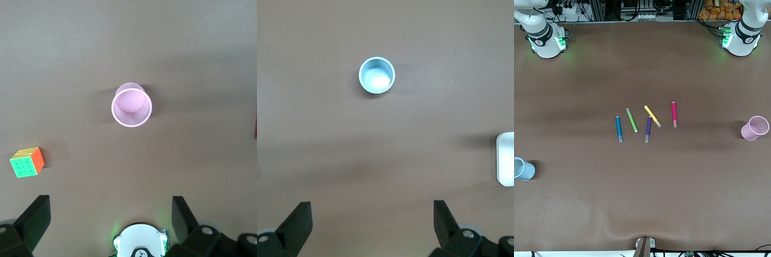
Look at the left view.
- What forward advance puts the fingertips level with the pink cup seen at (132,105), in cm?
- 39.5 centimetres more.
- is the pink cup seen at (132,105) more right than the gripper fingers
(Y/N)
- Y.
